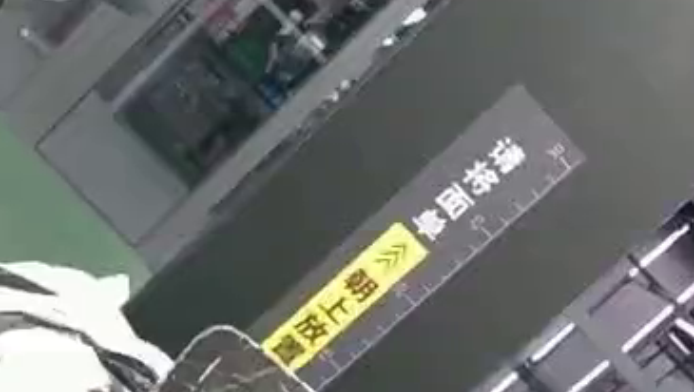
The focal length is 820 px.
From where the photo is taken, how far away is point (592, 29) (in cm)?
37.3

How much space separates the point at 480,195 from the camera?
37.8cm

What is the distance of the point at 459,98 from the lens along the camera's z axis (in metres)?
0.372

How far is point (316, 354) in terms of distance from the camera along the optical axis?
386 millimetres

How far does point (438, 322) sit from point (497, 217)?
0.056 metres

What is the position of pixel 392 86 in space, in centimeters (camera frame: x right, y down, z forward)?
(1.9, -5.0, 36.9)

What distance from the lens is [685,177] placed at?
38.4cm

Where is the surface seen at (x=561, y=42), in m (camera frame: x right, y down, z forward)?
(0.095, -0.069, 0.373)

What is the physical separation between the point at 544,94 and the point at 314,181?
111 mm

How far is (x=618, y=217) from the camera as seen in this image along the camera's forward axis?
38.4cm

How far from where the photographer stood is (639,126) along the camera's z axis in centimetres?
38.0

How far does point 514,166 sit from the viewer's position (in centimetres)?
37.7

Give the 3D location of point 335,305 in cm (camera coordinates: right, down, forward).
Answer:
(-0.7, 5.1, 38.3)

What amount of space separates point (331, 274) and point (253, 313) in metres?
0.041

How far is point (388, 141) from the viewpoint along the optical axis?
372 mm

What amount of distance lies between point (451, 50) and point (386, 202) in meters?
0.074
